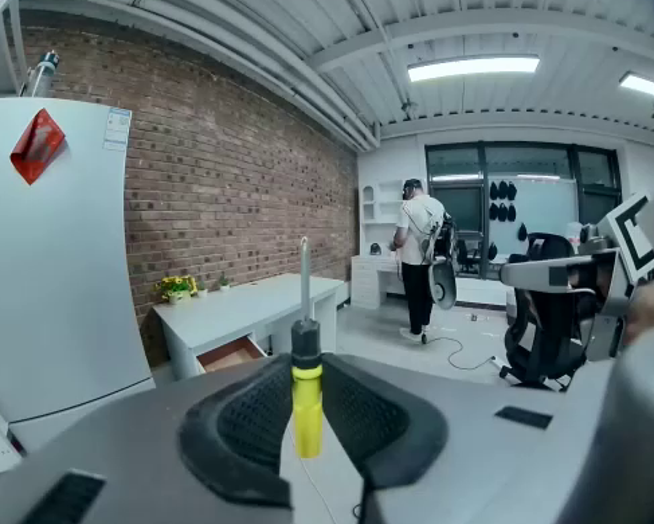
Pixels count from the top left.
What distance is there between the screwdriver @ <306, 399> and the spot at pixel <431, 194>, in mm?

3497mm.

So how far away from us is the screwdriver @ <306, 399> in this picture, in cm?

10.3cm.

